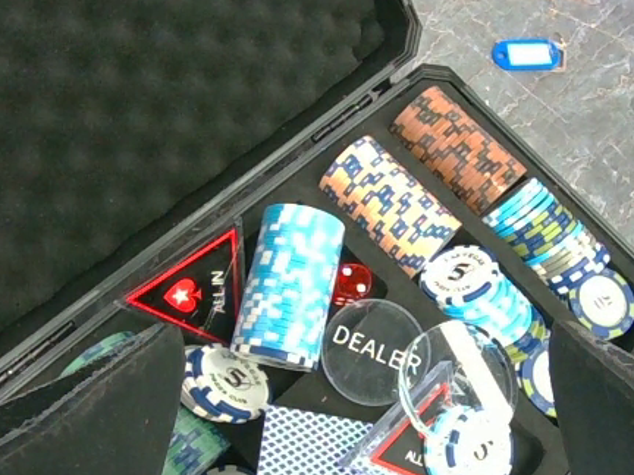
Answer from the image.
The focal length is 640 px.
In the picture, would the black case at (x=52, y=81) be moved right or left to get to the blue tag? Answer: right
To get to the blue tag, which way along the depth axis does the black case at (x=52, y=81) move, closer to the camera or farther from it? Answer: farther
